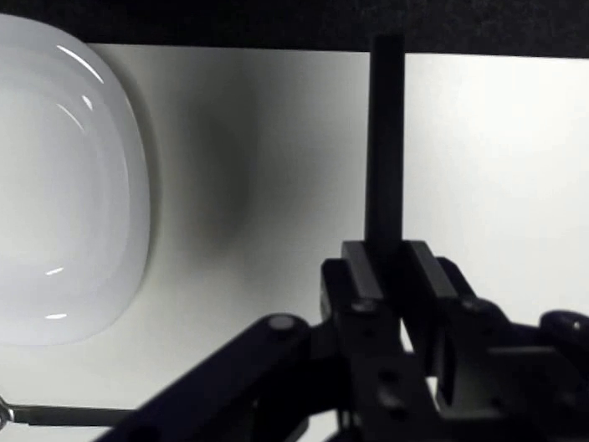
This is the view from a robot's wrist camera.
**Tell me the distance between the point at 291,19 and the point at 440,233. Use inches.**
33.3

**Give me the depth of the point at 330,184. Use inches.**
14.8

**Distance to the point at 291,19 exceeds distance to the point at 311,314 by how much in inches?**
28.1

**Find the distance between the point at 311,314 and the point at 583,52. Use inches.**
37.3

**whats closer to the camera the point at 440,233 or the point at 583,52**
point at 440,233

**Which sits further from the lens, the point at 397,61 or the point at 16,123?**
point at 16,123

